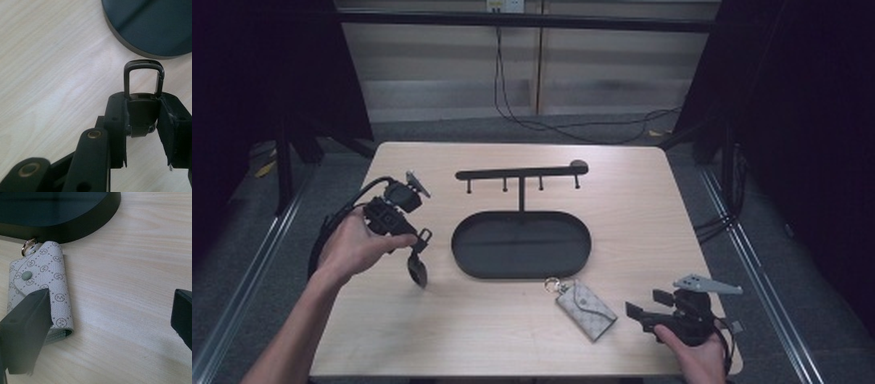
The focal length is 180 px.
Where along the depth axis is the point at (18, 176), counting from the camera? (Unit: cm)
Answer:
about 6 cm
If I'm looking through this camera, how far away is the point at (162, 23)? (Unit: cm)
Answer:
about 21 cm
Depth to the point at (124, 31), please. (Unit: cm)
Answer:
about 21 cm
